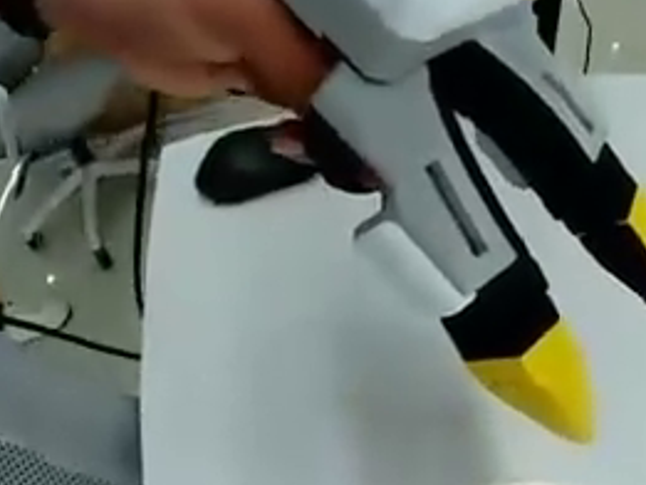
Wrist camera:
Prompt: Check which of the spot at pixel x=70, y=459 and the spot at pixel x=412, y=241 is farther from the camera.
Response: Looks like the spot at pixel x=70, y=459.

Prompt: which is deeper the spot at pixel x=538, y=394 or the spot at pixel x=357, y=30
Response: The spot at pixel x=538, y=394 is deeper.

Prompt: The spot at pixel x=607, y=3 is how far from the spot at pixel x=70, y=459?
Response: Straight line: 3039 mm.

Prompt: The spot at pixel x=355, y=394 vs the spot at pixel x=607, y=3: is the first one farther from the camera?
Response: Nope

